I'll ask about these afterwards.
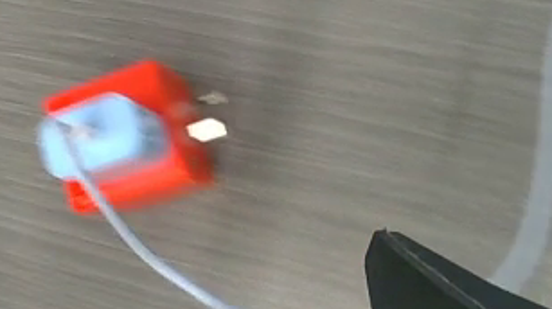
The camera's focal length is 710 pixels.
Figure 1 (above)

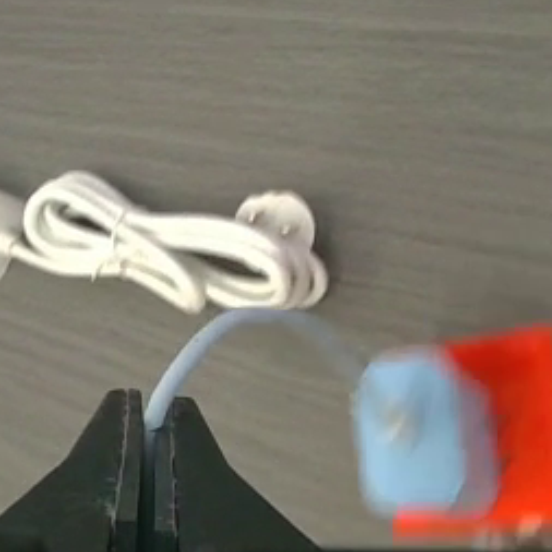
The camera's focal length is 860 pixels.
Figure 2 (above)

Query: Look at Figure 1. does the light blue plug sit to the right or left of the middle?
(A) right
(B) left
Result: B
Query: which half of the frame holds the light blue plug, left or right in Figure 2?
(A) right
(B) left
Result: A
